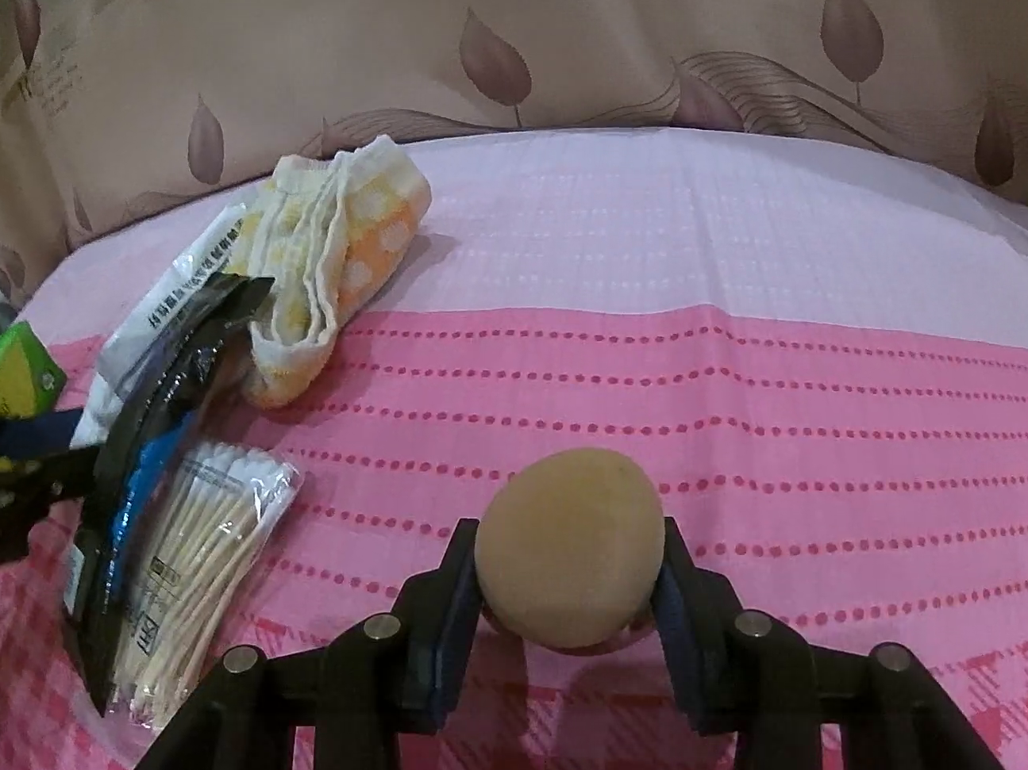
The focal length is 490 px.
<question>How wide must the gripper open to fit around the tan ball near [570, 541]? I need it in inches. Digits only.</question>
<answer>1.5</answer>
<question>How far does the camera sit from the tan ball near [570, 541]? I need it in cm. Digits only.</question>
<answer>9.1</answer>
